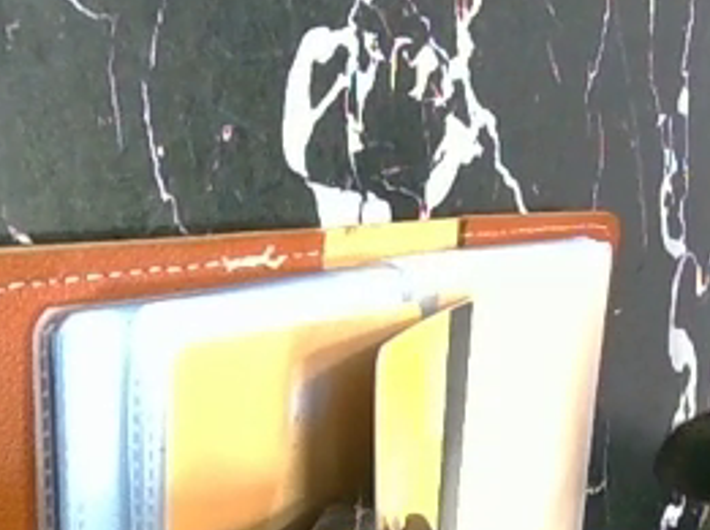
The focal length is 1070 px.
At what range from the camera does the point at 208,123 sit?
134 mm

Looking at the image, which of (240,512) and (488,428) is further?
(488,428)

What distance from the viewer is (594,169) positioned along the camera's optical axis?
0.23m

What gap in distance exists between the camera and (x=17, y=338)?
107mm

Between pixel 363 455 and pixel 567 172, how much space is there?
3.46 inches

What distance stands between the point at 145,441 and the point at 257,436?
0.02 m

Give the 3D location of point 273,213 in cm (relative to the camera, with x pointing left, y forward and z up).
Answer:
(1.1, 14.5, 0.7)

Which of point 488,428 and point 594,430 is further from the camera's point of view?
point 594,430

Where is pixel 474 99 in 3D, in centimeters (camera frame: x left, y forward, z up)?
(-2.1, 18.6, 2.8)

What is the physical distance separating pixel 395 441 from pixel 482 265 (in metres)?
0.04

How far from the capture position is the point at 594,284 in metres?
0.21

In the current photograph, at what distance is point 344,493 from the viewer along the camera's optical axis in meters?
0.15

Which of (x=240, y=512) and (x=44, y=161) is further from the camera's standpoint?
(x=240, y=512)

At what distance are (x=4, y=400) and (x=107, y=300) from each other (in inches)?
0.67

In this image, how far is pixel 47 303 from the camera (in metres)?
0.11

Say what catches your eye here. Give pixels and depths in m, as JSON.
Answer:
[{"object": "orange credit card", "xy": [417, 411], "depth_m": 0.160}]

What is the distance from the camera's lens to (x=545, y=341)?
0.20 metres

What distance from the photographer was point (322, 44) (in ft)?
0.49
